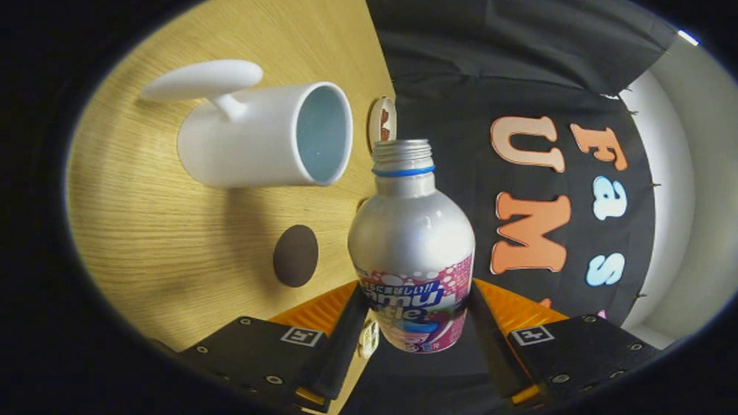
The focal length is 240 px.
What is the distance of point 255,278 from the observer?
0.224 meters

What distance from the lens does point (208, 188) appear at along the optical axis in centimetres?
16.7

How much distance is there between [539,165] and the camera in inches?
28.23

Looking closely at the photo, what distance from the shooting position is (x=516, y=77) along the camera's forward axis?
68.2cm

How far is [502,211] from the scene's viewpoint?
0.750 m

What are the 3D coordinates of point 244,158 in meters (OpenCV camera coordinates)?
(-0.070, -0.029, 0.120)

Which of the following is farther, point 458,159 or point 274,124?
point 458,159

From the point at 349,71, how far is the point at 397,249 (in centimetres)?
40.5

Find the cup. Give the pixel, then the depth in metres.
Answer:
(267,136), 0.110 metres

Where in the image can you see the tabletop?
(174,248)

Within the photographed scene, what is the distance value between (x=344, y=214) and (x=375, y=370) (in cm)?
84.7

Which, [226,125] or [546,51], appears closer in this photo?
[226,125]

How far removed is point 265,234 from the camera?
240 millimetres

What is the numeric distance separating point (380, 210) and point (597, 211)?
98.8 centimetres

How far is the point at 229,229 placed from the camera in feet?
0.633

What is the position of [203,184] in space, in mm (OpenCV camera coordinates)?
(-130, -18, 157)

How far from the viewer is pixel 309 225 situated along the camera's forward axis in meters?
0.325

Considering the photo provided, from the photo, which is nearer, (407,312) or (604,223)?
(407,312)

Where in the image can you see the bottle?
(411, 248)

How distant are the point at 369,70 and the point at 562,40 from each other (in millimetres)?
733
